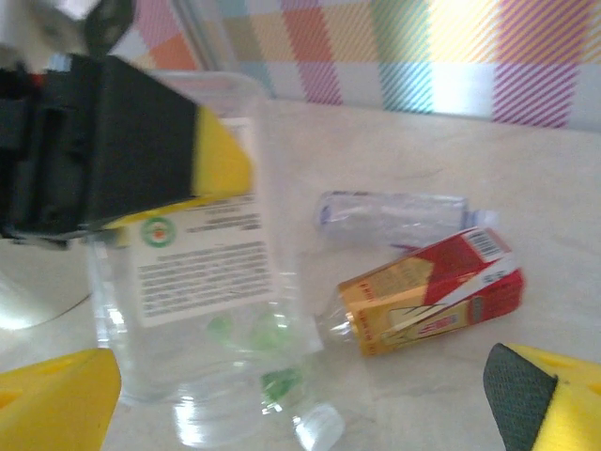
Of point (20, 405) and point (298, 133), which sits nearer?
point (20, 405)

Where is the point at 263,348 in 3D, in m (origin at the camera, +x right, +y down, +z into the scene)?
(-0.015, 0.054, 0.164)

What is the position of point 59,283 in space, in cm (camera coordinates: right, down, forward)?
(-30.1, 7.2, 46.5)

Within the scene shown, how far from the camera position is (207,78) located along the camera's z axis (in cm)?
17.6

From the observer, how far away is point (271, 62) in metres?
0.727

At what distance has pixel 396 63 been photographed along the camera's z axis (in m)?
0.555

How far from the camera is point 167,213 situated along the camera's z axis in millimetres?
150

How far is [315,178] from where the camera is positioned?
1.766ft

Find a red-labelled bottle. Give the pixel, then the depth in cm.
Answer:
[431, 301], 28.1 cm

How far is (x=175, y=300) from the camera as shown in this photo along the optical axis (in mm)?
150

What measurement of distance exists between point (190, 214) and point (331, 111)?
1.870ft

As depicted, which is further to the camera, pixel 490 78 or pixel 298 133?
pixel 298 133

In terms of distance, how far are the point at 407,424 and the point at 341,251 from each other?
0.192 meters

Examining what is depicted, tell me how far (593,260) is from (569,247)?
0.070 ft

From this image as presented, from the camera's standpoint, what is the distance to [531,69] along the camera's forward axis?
0.444 metres

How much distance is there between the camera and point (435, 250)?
12.04 inches

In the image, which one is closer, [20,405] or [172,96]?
[20,405]

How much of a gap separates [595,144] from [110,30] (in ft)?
1.639

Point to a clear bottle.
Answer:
(206, 283)
